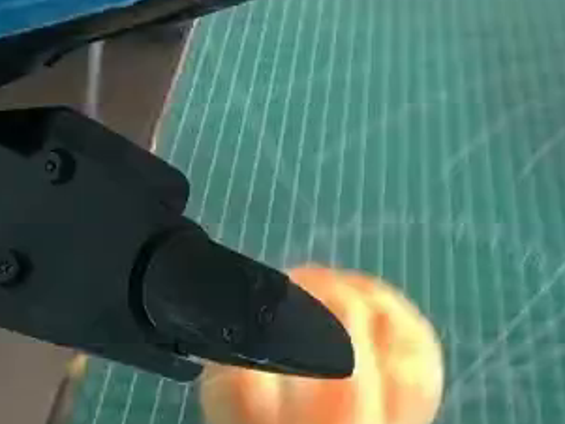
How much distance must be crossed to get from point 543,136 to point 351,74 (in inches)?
3.98

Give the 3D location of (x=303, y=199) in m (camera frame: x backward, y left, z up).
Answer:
(-0.323, -0.010, 0.006)

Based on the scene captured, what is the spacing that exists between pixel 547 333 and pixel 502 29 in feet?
0.630

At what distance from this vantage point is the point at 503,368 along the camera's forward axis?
0.889 ft

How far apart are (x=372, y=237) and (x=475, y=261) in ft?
0.144

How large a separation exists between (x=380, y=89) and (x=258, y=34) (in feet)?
0.249

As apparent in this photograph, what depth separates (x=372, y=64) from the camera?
380mm

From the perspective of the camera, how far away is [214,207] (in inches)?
12.60

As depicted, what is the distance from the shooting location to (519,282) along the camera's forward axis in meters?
0.295

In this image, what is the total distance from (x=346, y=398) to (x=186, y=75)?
0.220m

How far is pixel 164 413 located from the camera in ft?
0.856

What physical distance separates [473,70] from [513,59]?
1.01 inches

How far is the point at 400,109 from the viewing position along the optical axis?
0.358m

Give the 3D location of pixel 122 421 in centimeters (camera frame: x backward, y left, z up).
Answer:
(-26.0, 5.4, -7.1)

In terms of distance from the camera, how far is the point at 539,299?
289 millimetres

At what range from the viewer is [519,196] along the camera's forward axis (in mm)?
324

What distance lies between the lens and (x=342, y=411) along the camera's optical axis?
0.201 metres

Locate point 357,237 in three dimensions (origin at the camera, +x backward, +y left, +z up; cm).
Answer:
(-31.0, -3.2, -1.0)
